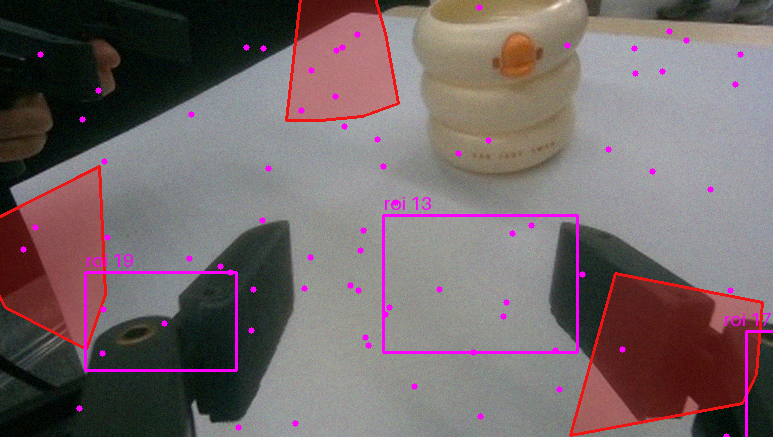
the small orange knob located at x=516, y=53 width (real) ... 0.022 m
